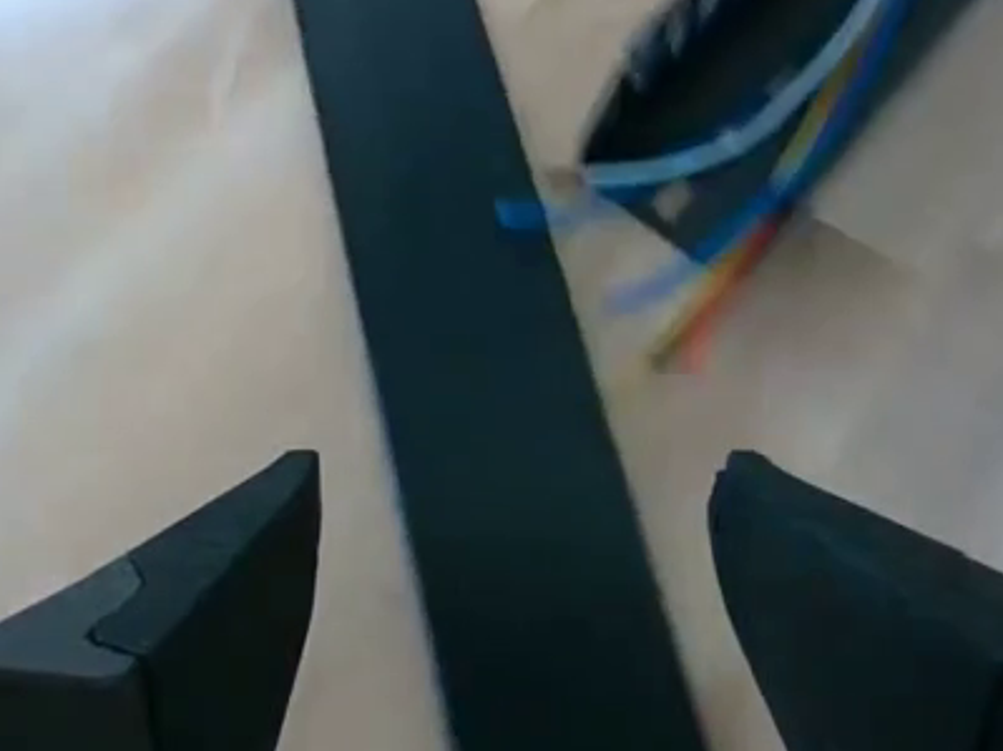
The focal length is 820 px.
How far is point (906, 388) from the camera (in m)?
0.194
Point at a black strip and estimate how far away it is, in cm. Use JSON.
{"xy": [571, 722], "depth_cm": 16.7}
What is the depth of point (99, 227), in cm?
21.2
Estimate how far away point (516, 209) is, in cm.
20.9
